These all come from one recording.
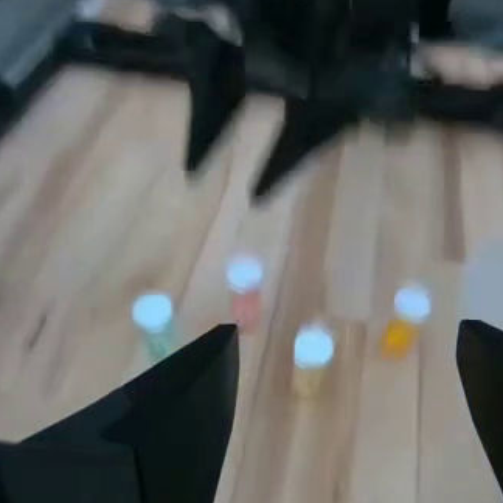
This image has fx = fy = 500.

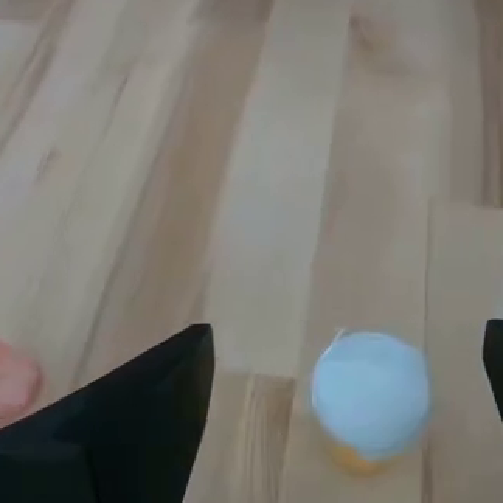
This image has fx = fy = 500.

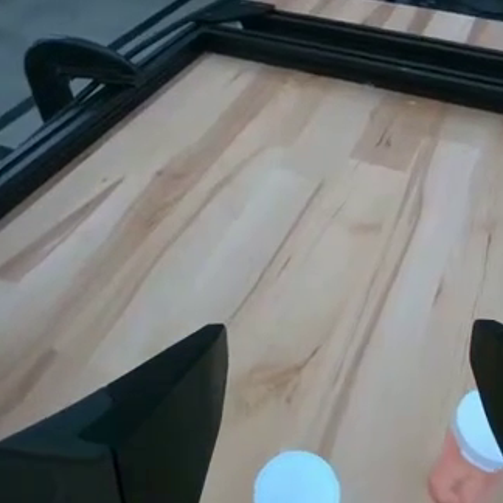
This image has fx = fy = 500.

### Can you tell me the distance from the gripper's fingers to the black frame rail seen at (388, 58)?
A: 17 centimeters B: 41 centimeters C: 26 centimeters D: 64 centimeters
B

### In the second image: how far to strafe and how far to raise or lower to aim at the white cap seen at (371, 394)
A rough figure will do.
Right by 1 centimeter, down by 1 centimeter

